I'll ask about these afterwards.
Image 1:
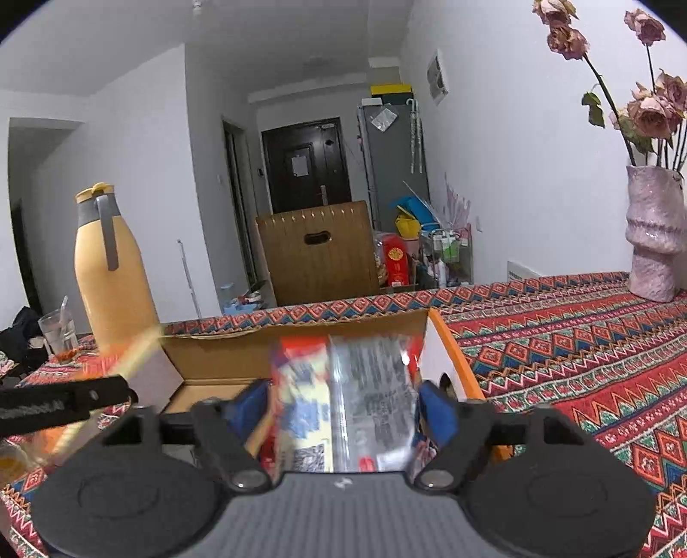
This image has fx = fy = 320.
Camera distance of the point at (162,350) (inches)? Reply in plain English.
The camera depth at the point at (162,350) is 13.5 inches.
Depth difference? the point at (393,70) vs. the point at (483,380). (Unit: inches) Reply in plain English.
The depth gap between the point at (483,380) and the farther point at (393,70) is 99.0 inches.
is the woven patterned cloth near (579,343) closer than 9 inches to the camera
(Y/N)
N
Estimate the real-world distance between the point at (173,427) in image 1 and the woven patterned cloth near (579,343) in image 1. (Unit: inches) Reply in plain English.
A straight line from the point at (173,427) in image 1 to the woven patterned cloth near (579,343) in image 1 would be 16.2 inches long.
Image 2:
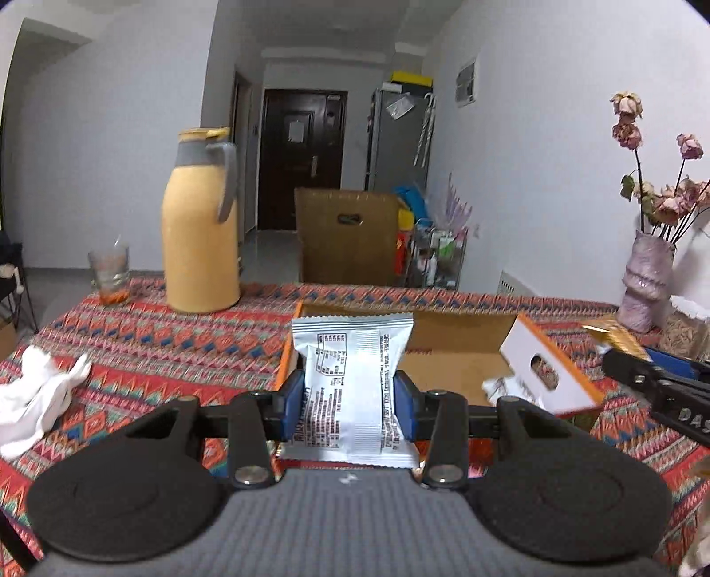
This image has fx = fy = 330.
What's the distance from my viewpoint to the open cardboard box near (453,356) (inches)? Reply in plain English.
The open cardboard box near (453,356) sits 18.5 inches from the camera.
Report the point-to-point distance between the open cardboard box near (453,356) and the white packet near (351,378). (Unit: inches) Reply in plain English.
Going straight from the open cardboard box near (453,356) to the white packet near (351,378) covers 14.3 inches.
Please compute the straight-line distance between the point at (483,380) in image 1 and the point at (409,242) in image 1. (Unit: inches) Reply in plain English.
A string stretched from the point at (483,380) in image 1 to the point at (409,242) in image 1 would measure 88.0 inches.
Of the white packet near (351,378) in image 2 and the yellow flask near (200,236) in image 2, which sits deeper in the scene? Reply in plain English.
Checking the white packet near (351,378) in image 2 against the yellow flask near (200,236) in image 2, the farther from the camera turns out to be the yellow flask.
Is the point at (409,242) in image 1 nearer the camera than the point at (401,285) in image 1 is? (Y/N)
N
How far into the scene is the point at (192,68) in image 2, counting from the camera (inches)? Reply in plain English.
The distance from the camera to the point at (192,68) in image 2 is 78.2 inches.
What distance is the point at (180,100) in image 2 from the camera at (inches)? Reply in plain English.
The point at (180,100) in image 2 is at a depth of 82.0 inches.
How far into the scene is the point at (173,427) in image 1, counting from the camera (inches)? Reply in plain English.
Judging by eye, the point at (173,427) in image 1 is 3.1 inches from the camera.
